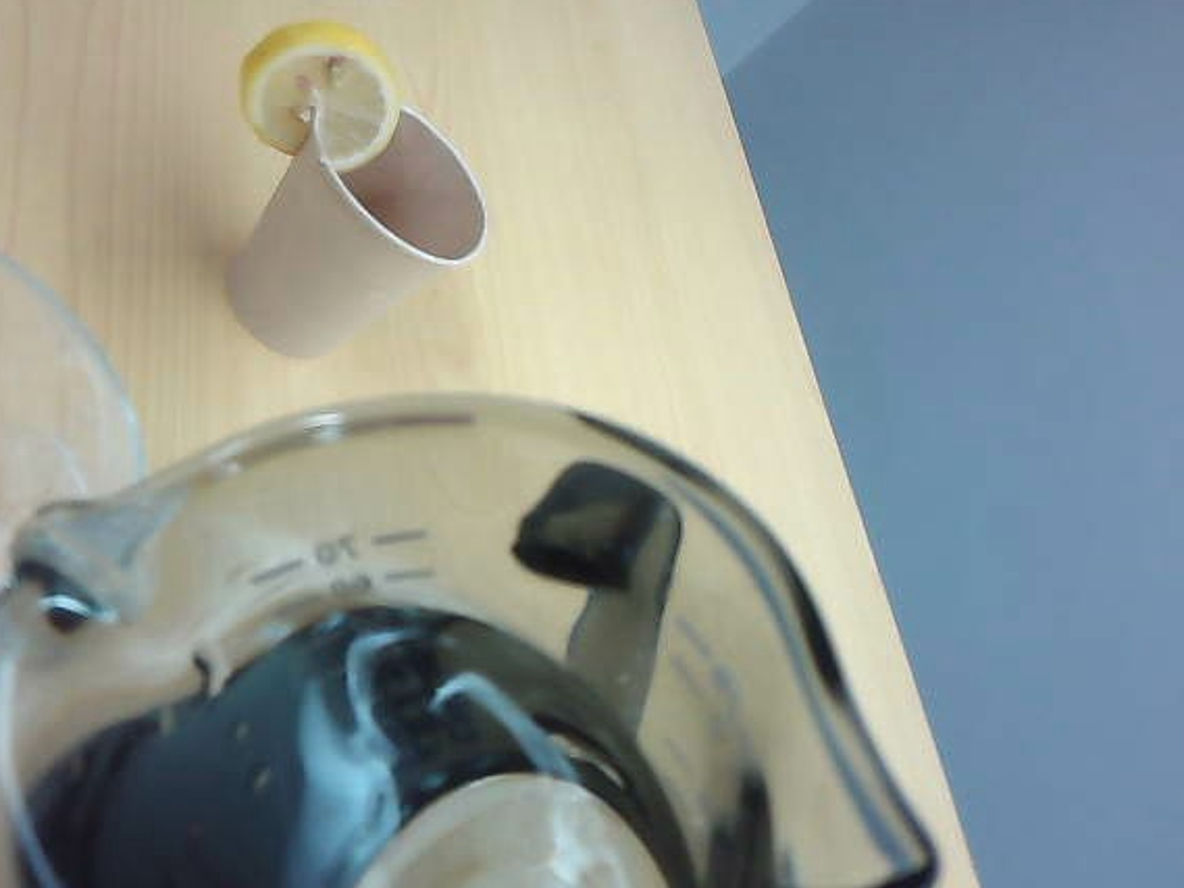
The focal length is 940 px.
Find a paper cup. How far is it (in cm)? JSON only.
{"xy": [342, 244], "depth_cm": 34.0}
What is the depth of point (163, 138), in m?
0.406
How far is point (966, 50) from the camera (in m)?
2.088
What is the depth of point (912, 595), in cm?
173.7
